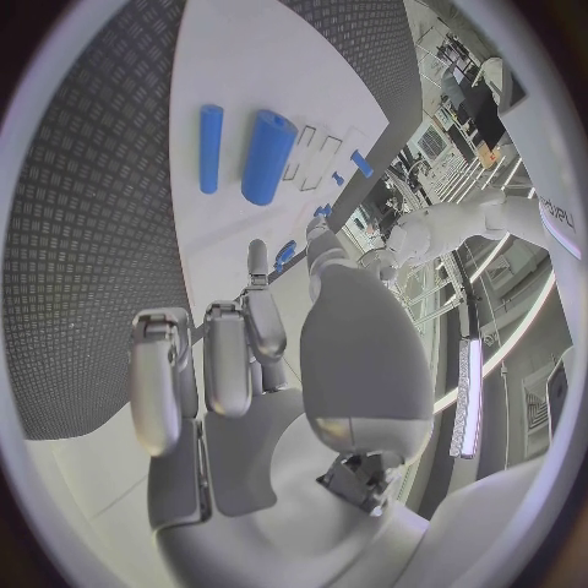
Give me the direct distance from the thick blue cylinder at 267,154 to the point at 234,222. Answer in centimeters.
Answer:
~9.2 cm.
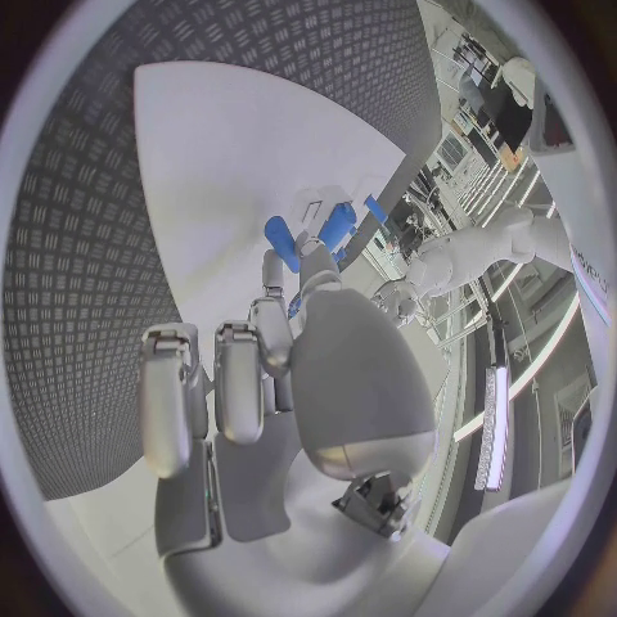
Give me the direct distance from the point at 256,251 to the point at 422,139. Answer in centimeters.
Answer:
~41.5 cm.
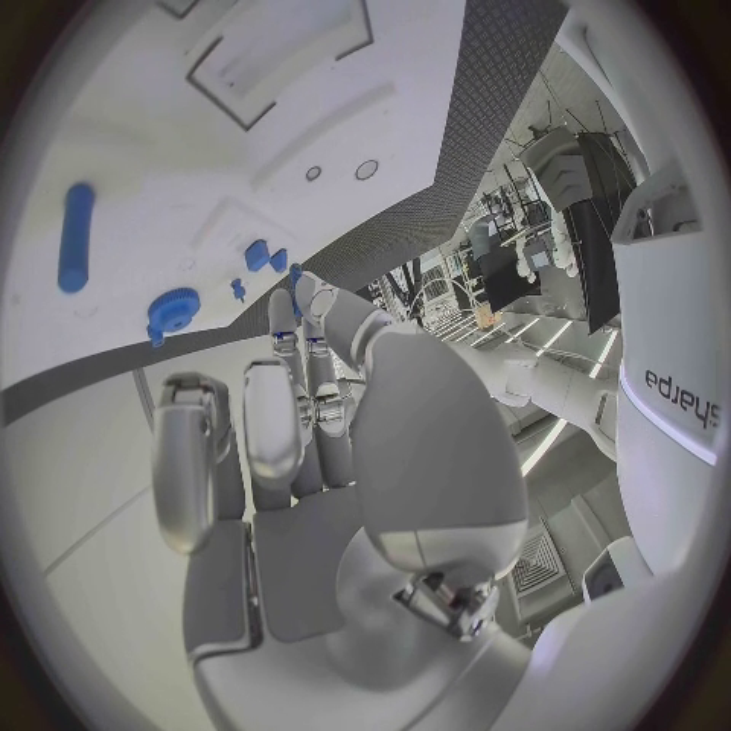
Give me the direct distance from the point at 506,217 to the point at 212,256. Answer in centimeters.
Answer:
~288.7 cm.
